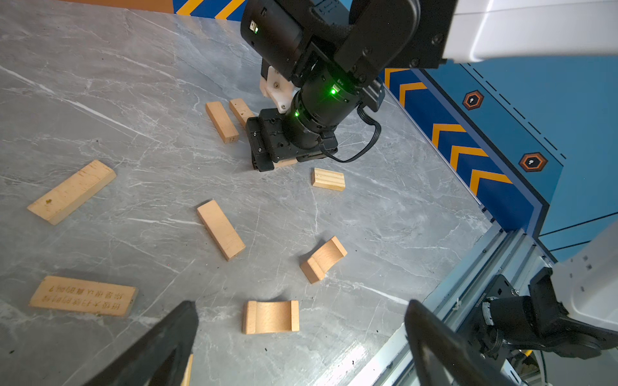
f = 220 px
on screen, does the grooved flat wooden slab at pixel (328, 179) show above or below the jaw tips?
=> Above.
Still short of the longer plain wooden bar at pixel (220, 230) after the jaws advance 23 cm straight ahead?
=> No.
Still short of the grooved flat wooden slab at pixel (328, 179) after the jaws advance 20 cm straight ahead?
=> Yes.
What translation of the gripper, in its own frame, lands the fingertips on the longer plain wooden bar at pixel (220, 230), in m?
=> 0.101 m left, 0.081 m down, 0.166 m forward.
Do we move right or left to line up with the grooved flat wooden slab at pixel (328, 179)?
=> Right.
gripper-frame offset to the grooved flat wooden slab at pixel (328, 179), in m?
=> 0.052 m right, 0.071 m down, 0.288 m forward.
